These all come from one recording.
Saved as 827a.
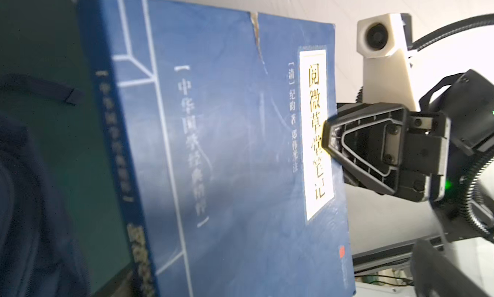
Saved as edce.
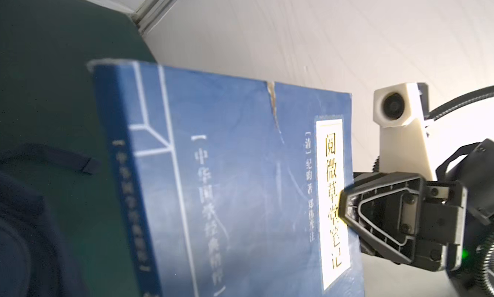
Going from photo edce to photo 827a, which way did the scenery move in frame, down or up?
up
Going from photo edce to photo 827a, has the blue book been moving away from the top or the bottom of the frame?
the bottom
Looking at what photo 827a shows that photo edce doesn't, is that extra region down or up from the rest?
down
